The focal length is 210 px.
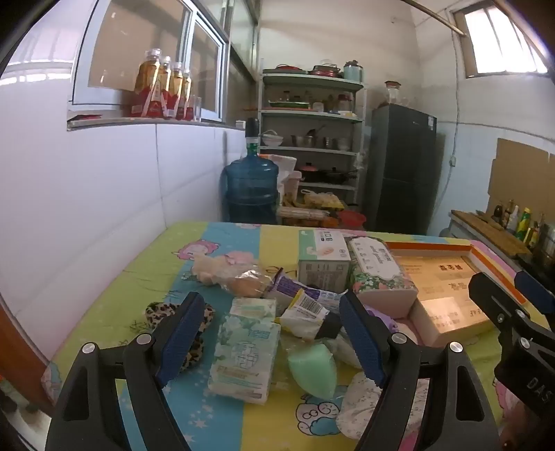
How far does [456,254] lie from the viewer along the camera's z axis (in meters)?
0.366

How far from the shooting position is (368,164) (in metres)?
2.029

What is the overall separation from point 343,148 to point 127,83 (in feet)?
6.832

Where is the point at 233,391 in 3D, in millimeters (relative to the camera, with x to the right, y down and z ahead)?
(-34, 129, 144)

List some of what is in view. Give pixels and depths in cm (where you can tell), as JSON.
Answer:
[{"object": "small green-and-white box", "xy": [322, 257], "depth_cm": 25.7}, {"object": "mint-green sponge", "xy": [314, 367], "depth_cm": 15.3}, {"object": "leopard-print scrunchie", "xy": [166, 312]}, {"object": "pale green tissue pack", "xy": [244, 350], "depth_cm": 16.0}, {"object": "wrapped bun", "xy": [248, 283], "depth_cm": 24.8}]

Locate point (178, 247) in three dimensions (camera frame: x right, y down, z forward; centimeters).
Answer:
(-19.1, 2.0, 40.0)

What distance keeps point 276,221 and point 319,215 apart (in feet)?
0.736

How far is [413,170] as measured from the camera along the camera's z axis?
1.639m

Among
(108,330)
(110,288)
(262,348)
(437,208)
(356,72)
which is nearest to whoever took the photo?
(262,348)

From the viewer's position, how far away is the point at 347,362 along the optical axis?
0.591 feet

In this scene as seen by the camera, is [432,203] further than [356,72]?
Yes

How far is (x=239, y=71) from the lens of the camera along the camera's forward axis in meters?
1.489

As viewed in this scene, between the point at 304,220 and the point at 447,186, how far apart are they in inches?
66.26

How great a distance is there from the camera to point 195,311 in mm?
92

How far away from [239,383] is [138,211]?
39.3 centimetres

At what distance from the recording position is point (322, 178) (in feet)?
6.614

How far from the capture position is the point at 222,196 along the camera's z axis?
1.000 meters

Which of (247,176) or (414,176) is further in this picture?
(414,176)
